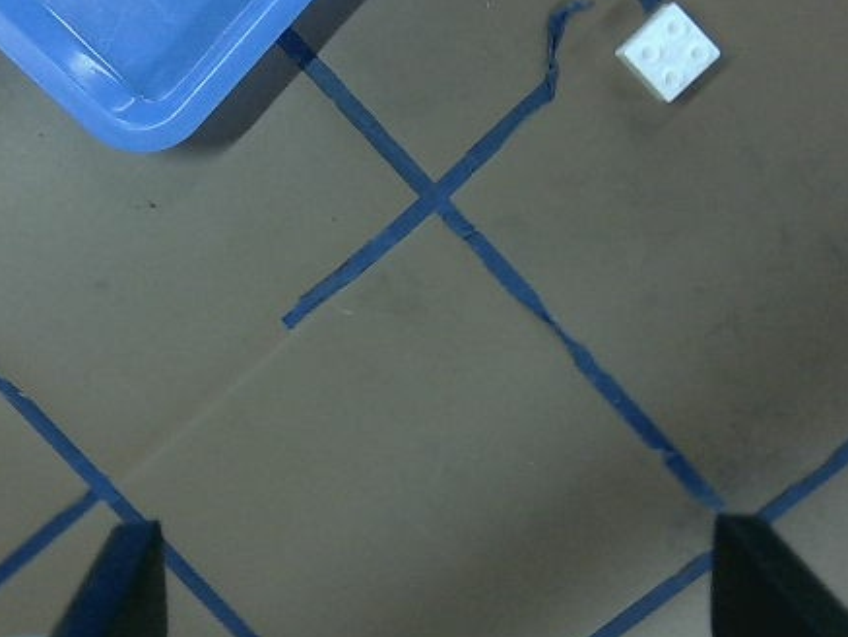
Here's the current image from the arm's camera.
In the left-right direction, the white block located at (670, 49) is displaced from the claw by 12.6 centimeters right.
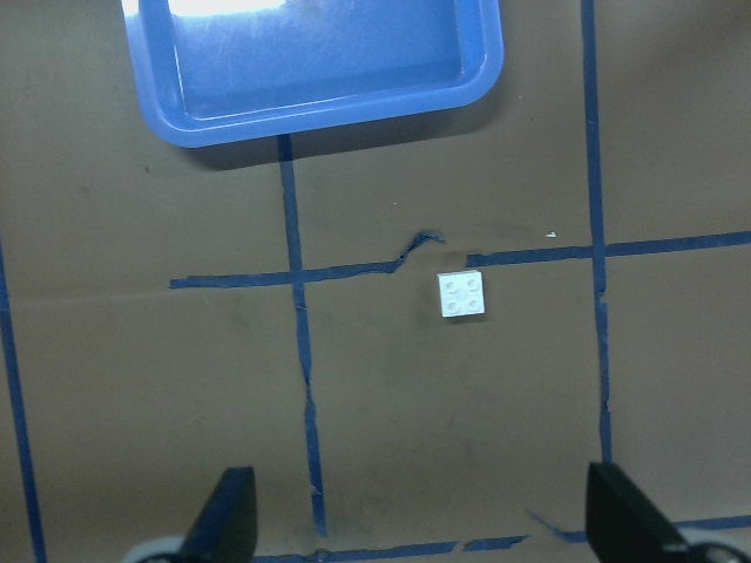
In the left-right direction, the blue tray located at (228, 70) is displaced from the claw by 12.8 centimeters left.
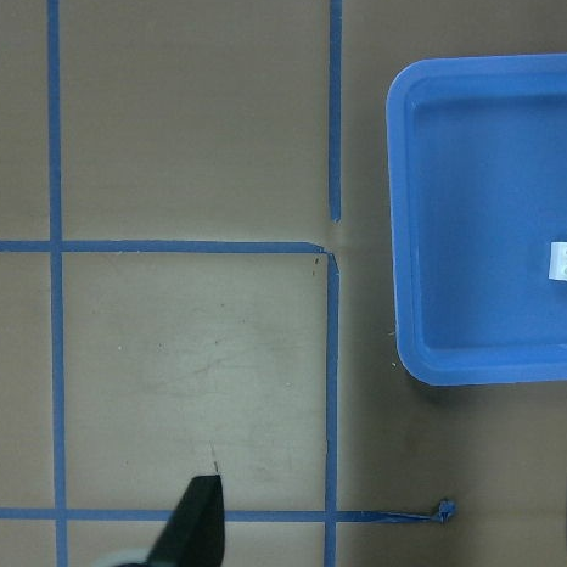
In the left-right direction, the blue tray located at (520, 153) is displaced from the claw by 12.8 centimeters right.
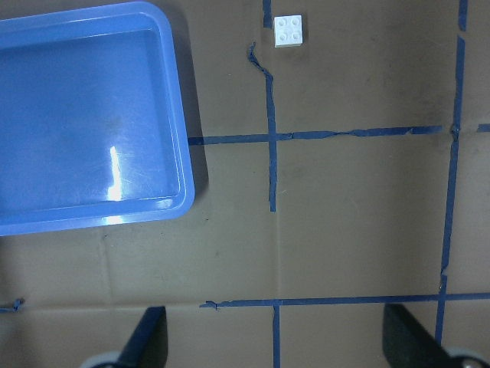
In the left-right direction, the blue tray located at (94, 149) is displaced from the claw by 21.7 centimeters left.
